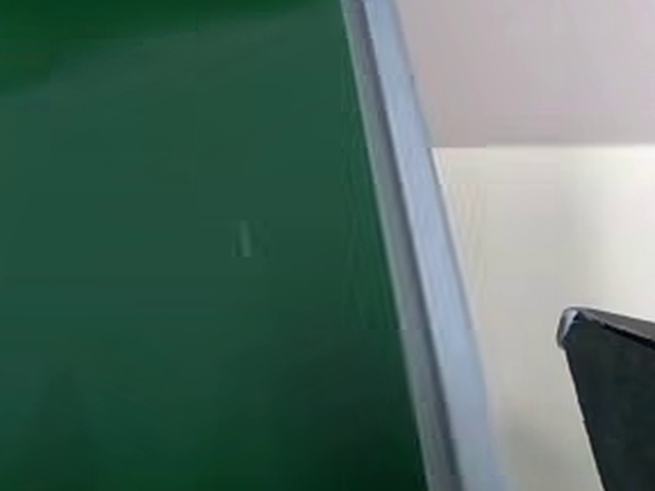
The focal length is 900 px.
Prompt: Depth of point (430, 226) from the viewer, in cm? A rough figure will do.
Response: 14 centimetres

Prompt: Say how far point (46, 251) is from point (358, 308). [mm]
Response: 47 millimetres

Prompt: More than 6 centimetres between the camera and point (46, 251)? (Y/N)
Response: Y

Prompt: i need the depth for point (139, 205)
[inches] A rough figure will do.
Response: 5 inches

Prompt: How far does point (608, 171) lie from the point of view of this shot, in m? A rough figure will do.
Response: 0.23 metres

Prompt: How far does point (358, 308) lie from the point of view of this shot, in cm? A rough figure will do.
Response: 12 centimetres

